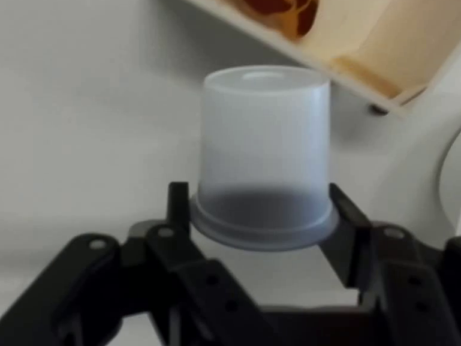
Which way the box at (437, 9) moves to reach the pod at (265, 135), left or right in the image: left.
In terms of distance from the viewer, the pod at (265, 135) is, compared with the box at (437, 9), closer.
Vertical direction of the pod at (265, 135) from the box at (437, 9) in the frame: down
